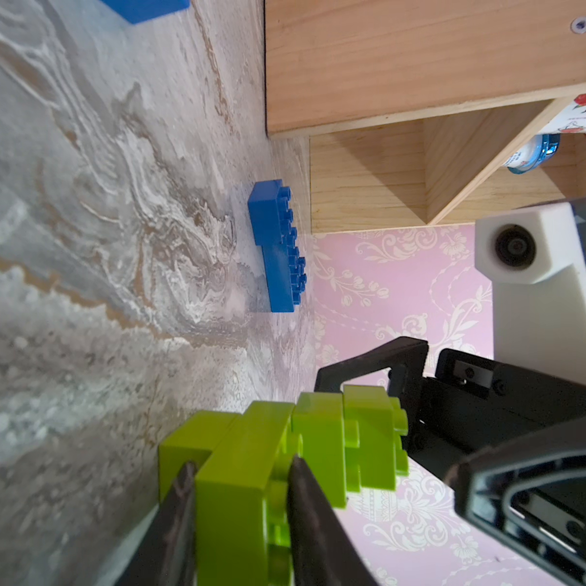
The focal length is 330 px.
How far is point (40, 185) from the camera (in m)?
0.068
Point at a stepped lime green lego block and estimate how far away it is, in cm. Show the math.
Pixel: (194, 440)
Edges: (158, 474), (229, 412)
Span in pixels = sqrt((229 - 158)**2 + (474 - 412)**2) = 94 px
Real span ~ 3.2 cm
Depth = focal length * real span / span in pixels = 330 * 3.2 / 94 = 11.2 cm
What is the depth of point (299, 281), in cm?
29.2
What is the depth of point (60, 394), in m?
0.071
